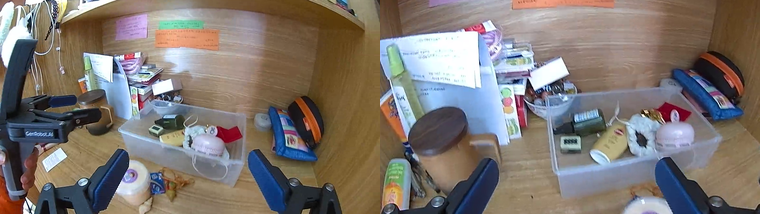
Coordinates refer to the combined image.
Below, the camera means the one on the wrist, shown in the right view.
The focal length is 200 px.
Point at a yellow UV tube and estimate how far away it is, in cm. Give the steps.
Position in the image: (610, 142)
Edge pixels: (602, 134), (621, 155)
Span in pixels = √((621 - 602)² + (155 - 134)²) = 28 px
Physical span ≈ 4.7 cm
Depth = focal length × physical span / span in pixels = 200 × 4.7 / 28 = 33.6 cm
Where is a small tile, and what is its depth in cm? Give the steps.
Position in the image: (570, 144)
Edge pixels: (560, 143), (581, 143)
Span in pixels = 581 - 560 = 21 px
Physical span ≈ 3.5 cm
Depth = focal length × physical span / span in pixels = 200 × 3.5 / 21 = 33.3 cm
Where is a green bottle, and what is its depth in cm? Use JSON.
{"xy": [588, 121], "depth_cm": 33.2}
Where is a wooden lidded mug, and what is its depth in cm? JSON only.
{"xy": [443, 147], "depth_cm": 17.9}
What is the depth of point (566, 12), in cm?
36.9
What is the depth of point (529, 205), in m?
0.246
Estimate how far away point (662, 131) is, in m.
0.276
